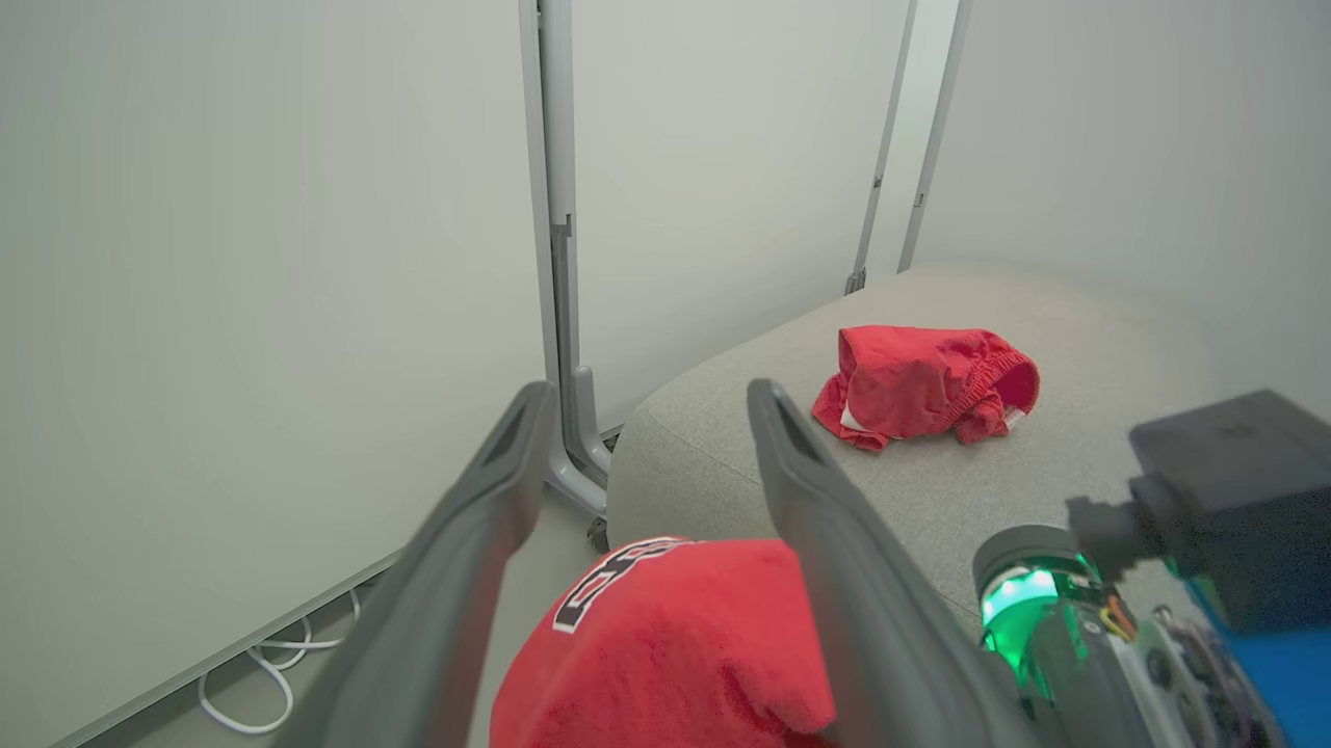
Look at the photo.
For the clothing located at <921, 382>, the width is 3.8 in.
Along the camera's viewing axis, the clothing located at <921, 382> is 17.6 in out.
